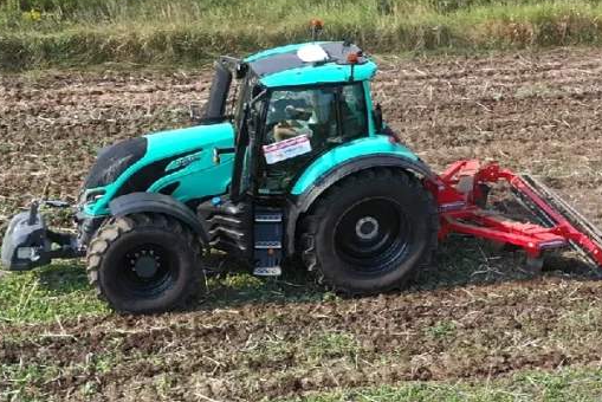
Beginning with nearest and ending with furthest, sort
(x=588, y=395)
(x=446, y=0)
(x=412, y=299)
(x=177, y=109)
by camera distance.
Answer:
1. (x=588, y=395)
2. (x=412, y=299)
3. (x=177, y=109)
4. (x=446, y=0)

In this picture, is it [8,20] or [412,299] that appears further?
[8,20]

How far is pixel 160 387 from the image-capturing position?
7.66m

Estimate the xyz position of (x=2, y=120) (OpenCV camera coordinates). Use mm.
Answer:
(-3249, -886, 13071)

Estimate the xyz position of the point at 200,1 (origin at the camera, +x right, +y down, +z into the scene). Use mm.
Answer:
(-1417, -2812, 16746)

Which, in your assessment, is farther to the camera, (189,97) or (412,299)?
(189,97)

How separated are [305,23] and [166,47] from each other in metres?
1.88

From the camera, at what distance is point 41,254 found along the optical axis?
28.3ft

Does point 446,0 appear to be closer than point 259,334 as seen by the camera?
No

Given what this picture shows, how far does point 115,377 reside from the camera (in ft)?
25.5

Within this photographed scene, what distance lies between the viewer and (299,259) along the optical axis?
368 inches

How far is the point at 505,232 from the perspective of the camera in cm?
926

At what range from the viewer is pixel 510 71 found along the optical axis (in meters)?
14.8

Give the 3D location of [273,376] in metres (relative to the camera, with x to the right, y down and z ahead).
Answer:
(-0.18, 1.14, 7.79)

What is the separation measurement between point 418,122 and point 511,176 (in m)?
3.10

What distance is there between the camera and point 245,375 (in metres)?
7.81

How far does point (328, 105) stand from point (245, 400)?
2.34 m

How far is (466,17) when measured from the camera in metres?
16.2

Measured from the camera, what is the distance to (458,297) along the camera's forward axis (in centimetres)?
887

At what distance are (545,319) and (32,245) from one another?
372 centimetres

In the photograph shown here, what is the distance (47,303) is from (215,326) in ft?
4.32

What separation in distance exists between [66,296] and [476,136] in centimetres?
526

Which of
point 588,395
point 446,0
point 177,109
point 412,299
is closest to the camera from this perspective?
point 588,395
